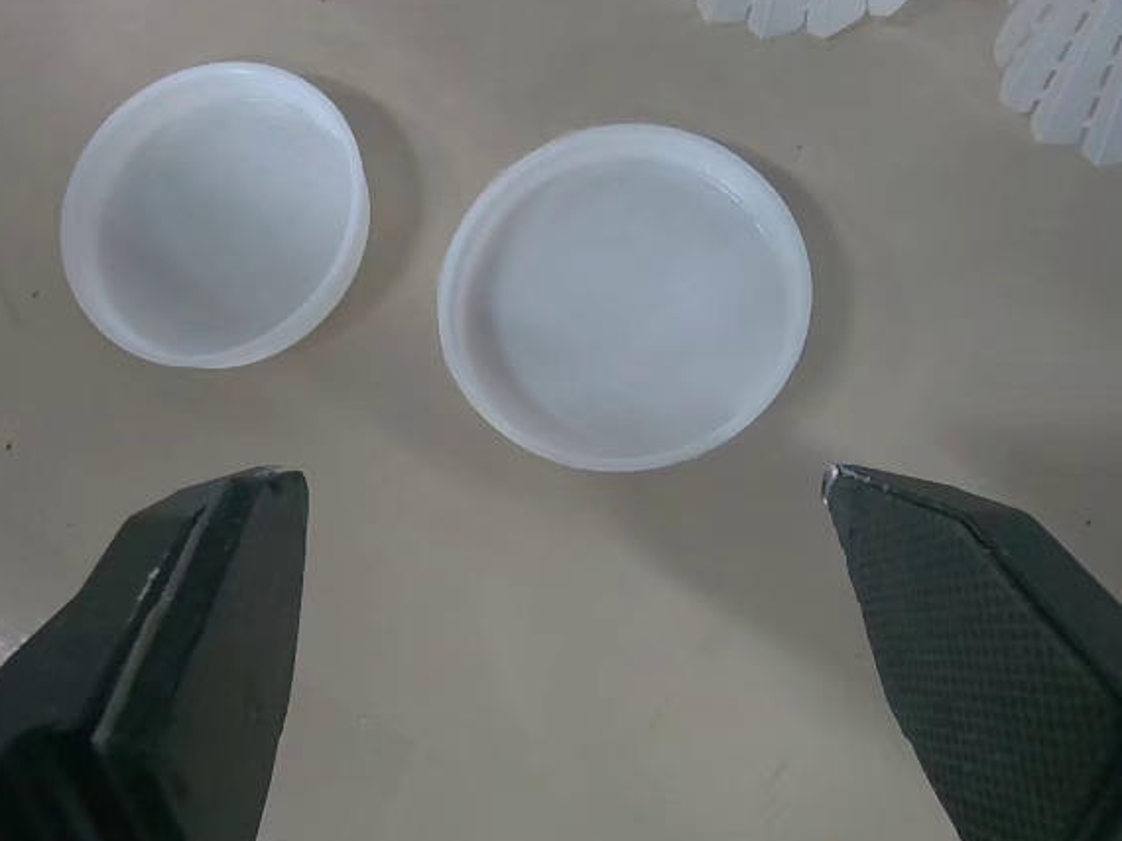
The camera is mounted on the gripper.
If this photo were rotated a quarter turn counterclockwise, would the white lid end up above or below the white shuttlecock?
below
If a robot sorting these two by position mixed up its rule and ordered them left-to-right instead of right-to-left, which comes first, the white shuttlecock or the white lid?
the white lid
